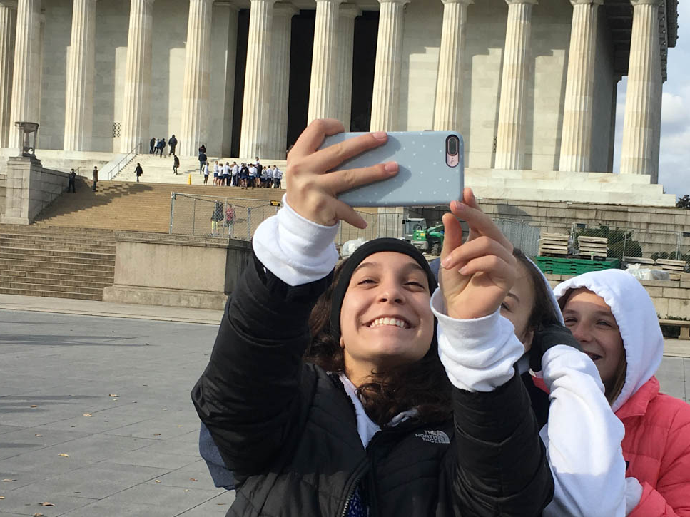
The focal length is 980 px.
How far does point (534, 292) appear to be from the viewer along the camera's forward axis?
10.2 feet

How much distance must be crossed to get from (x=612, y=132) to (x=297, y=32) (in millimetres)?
24268

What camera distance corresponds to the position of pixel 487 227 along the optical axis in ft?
7.56

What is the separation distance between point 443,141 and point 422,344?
70cm

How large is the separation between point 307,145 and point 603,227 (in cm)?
3915

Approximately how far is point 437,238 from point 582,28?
71.1 ft

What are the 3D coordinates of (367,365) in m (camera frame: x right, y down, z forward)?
(0.07, 0.32, 2.94)

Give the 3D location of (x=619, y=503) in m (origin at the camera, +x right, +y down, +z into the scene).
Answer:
(0.75, 0.67, 2.65)

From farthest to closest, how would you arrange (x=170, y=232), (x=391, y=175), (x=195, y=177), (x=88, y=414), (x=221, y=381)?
1. (x=195, y=177)
2. (x=170, y=232)
3. (x=88, y=414)
4. (x=221, y=381)
5. (x=391, y=175)

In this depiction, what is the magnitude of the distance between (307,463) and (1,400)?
8.58 m

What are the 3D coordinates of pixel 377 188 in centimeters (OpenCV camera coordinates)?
(8, -16, 230)

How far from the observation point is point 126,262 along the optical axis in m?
27.6

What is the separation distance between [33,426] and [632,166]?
45947 mm

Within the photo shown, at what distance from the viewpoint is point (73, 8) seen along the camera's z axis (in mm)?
59565

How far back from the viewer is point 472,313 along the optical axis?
235cm

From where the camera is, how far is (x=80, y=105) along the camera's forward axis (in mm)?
57324

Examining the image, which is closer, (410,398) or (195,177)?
(410,398)

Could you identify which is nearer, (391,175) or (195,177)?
(391,175)

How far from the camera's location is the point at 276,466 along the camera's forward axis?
280 centimetres

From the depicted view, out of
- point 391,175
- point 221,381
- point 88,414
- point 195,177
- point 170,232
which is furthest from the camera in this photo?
point 195,177

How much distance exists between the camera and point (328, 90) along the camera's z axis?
55.1 m

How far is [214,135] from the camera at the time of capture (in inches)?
2384
